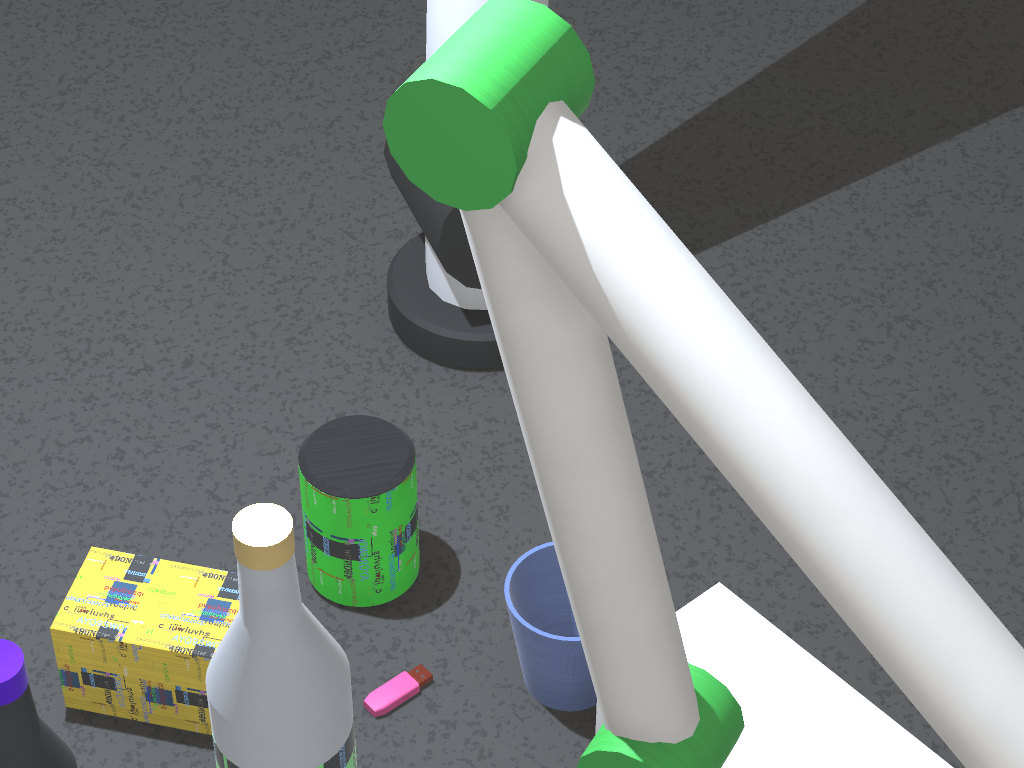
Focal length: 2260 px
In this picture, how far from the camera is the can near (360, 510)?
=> 4.6 feet
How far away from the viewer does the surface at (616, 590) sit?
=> 3.5 feet
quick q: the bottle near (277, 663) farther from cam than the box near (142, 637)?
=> no
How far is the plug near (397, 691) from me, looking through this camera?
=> 4.6 feet
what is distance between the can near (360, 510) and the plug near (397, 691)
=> 0.4 feet
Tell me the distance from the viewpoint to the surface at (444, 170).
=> 3.0 feet
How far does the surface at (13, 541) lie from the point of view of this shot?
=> 5.0 feet
